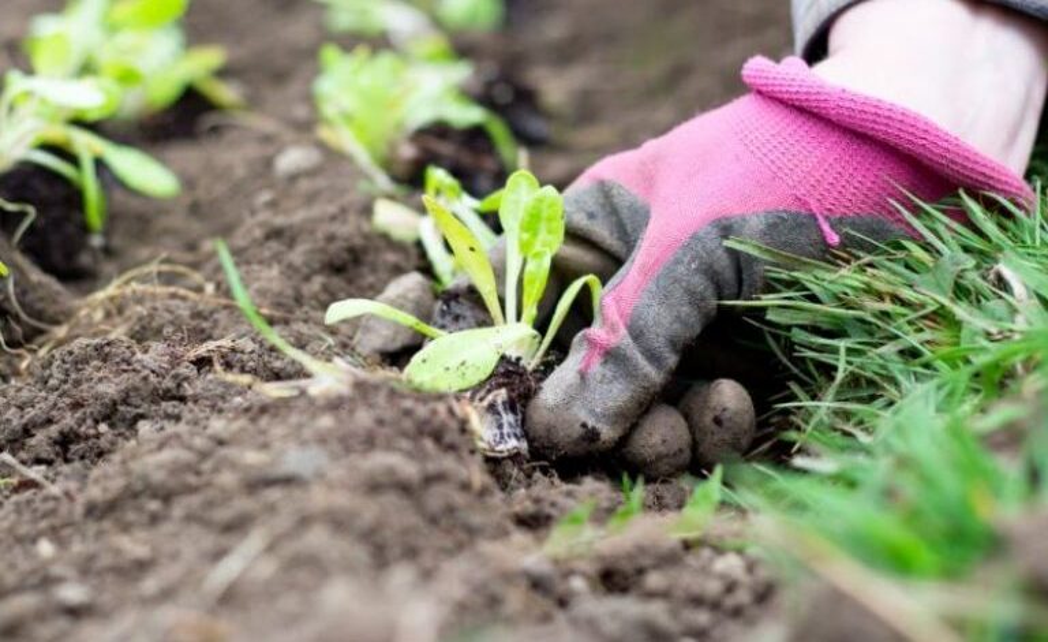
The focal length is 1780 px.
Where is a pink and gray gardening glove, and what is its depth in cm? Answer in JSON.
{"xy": [715, 198], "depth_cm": 59.2}
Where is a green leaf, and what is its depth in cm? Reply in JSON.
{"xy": [512, 231], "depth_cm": 60.3}
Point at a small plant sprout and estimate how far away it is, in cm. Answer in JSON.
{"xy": [508, 324], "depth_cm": 58.0}
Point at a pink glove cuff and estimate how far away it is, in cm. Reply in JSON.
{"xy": [876, 129], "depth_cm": 59.0}
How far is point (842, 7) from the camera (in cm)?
66.3
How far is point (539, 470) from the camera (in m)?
0.573
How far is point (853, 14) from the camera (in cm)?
66.0
